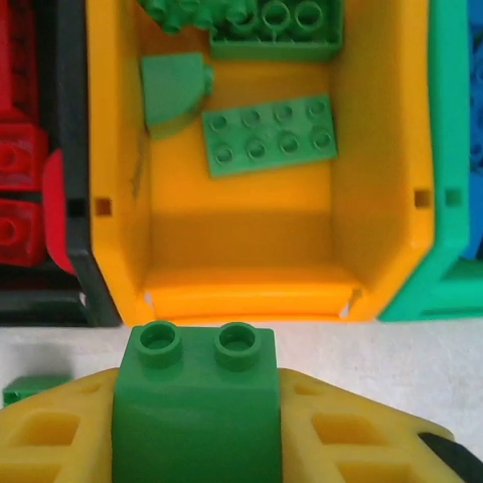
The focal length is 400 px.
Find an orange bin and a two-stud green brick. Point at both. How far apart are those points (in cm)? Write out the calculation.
Orange bin: at (251, 292), depth ~ 17.5 cm
Two-stud green brick: at (198, 387), depth ~ 7.3 cm
Gap across the image ~ 2.5 cm
Depth gap = 17.5 - 7.3 = 10.2 cm
Straight-line distance = sqrt(gap across the image**2 + depth gap**2) = sqrt(2.5**2 + 10.2**2) = 10.5 cm
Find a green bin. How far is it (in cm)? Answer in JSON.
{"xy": [447, 201], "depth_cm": 13.9}
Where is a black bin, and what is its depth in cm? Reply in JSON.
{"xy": [71, 151], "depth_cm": 14.0}
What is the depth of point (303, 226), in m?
0.215
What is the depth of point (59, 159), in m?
0.180
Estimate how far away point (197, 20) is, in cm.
17.8
